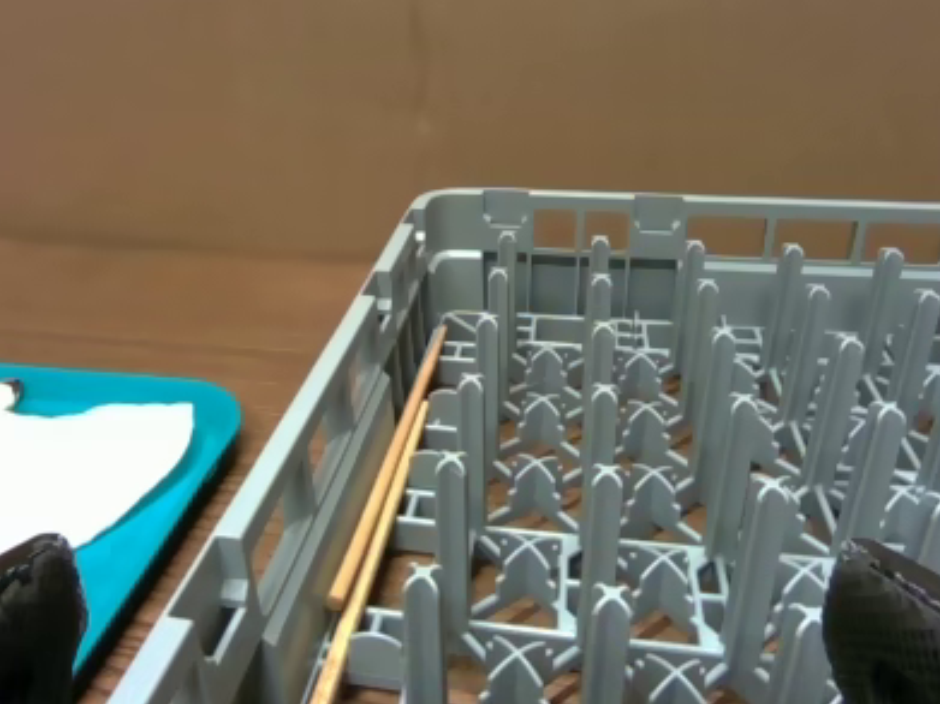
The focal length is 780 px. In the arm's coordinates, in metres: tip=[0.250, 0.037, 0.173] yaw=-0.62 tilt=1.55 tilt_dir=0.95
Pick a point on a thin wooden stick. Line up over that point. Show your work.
Thin wooden stick: at (385, 512)
Where the gripper would land: below the image
Offset right in the image ≈ -0.032 m
Offset up in the image ≈ 0.197 m
Image right, in the arm's axes = (cos(yaw), sin(yaw)) = (cos(-0.62), sin(-0.62)) = (0.814, -0.581)
Image up, in the arm's axes = (-sin(yaw), cos(yaw)) = (0.581, 0.814)
Move = offset right × image right + offset up × image up = -0.032 × (0.814, -0.581) + 0.197 × (0.581, 0.814) = (0.088, 0.179) m
Goal = tip + move = (0.250, 0.037) + (0.088, 0.179) = (0.338, 0.216) m
Length of the move = √(0.088² + 0.179²) = 0.199 m
Already lined up (within 0.02 m)? 0.199 ≥ 0.02, so no
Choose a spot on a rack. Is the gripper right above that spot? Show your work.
Rack: at (772, 491)
Where the gripper would land: below the image
Offset right in the image ≈ 0.102 m
Offset up in the image ≈ 0.131 m
Image right, in the arm's axes = (cos(yaw), sin(yaw)) = (cos(-0.62), sin(-0.62)) = (0.814, -0.581)
Image up, in the arm's axes = (-sin(yaw), cos(yaw)) = (0.581, 0.814)
Move = offset right × image right + offset up × image up = 0.102 × (0.814, -0.581) + 0.131 × (0.581, 0.814) = (0.159, 0.047) m
Goal = tip + move = (0.250, 0.037) + (0.159, 0.047) = (0.409, 0.084) m
Length of the move = √(0.159² + 0.047²) = 0.166 m
Lined up (within 0.02 m)? 0.166 ≥ 0.02, so no
